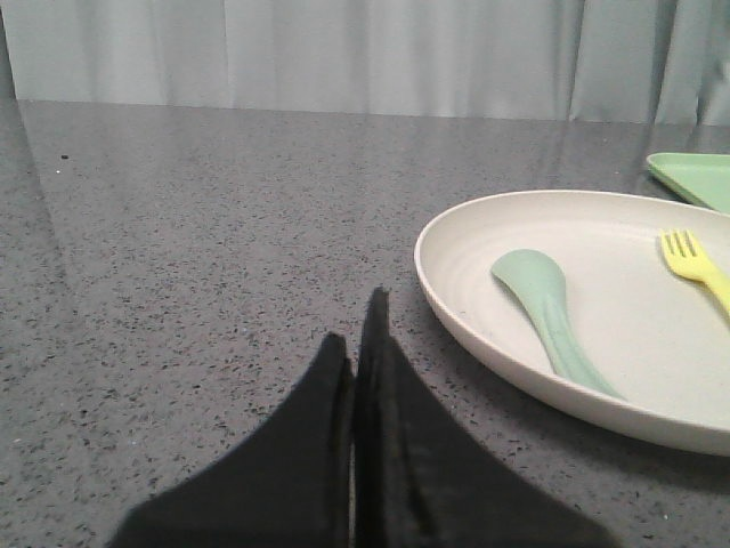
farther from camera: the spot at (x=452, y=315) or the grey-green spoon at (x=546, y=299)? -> It's the grey-green spoon at (x=546, y=299).
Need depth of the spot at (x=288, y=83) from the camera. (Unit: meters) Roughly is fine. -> 0.72 m.
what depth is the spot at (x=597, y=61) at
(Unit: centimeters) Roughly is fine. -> Roughly 70 cm.
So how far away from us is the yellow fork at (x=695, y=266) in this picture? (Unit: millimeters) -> It's 325 mm away.
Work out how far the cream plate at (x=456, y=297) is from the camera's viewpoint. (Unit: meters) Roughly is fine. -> Its depth is about 0.30 m.
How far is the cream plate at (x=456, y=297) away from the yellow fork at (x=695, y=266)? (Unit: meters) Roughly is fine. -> It's about 0.14 m.
